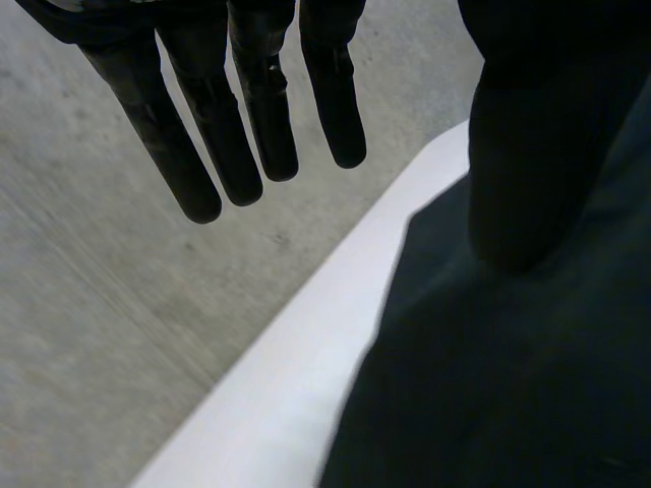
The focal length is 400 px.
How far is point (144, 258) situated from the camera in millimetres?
473

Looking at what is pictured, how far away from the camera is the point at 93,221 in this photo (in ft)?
1.47

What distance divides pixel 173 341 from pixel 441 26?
894mm

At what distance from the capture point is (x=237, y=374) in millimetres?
479

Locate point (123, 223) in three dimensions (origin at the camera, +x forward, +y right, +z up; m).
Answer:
(0.466, -0.238, 0.028)

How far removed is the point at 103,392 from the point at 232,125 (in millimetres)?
413

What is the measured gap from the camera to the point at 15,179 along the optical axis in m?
0.41

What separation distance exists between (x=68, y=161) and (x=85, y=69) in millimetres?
117

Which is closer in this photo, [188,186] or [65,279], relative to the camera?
[188,186]

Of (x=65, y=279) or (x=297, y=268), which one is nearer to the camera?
(x=65, y=279)

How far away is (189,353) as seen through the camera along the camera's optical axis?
0.48 metres

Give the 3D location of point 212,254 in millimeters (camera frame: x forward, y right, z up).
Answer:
(523, -150, -10)

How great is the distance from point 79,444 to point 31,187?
271 millimetres

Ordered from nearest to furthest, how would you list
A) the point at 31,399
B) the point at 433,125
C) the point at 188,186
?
1. the point at 188,186
2. the point at 31,399
3. the point at 433,125

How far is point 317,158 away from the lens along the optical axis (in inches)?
25.67

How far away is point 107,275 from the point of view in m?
0.45

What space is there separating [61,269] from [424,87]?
2.440 feet

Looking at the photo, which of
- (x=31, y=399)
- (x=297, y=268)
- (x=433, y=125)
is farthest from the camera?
(x=433, y=125)

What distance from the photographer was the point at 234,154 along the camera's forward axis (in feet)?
0.41

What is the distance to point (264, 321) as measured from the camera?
545 mm

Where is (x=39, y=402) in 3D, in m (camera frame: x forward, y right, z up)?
(0.388, -0.282, -0.152)

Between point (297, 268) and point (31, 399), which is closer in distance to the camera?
point (31, 399)

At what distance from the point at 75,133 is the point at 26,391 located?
27.9 centimetres
